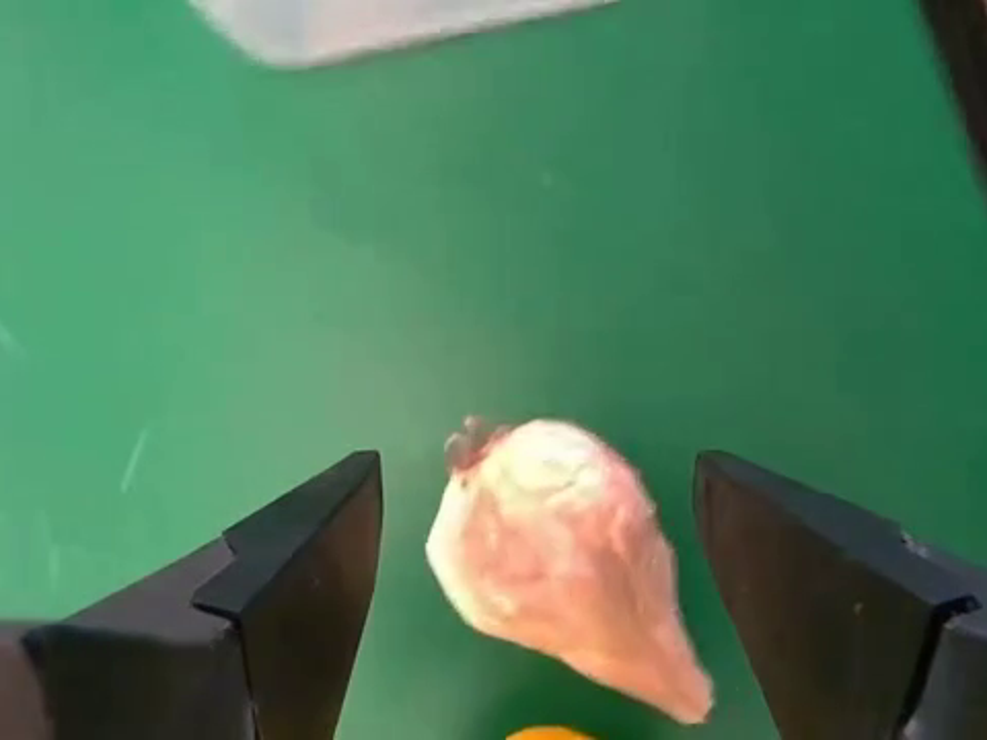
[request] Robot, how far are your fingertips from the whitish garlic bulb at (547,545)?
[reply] About 0.9 cm.
